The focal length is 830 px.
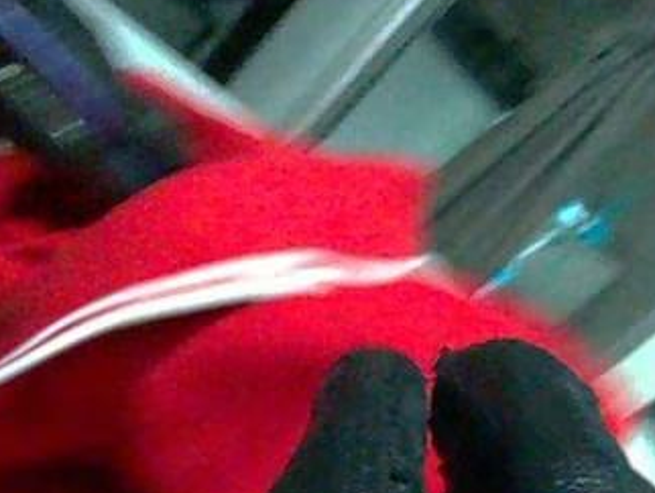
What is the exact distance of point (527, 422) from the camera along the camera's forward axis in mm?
72

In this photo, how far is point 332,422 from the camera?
7.4 centimetres

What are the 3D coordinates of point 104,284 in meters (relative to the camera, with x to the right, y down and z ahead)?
(-0.039, 0.007, 0.146)

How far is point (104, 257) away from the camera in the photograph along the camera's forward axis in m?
0.150

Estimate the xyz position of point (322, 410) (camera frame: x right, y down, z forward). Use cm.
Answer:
(-0.1, 1.6, 7.9)

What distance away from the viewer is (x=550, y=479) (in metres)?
0.065

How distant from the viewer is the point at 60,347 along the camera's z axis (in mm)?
145

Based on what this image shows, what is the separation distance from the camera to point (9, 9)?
0.523ft

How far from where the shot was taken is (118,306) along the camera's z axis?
14.4 centimetres

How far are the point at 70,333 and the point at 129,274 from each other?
14 millimetres

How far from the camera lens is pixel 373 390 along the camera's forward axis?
7.9cm

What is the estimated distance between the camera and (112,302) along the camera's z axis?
14.4 centimetres

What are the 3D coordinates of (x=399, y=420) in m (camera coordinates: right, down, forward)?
(0.007, 0.016, 0.074)
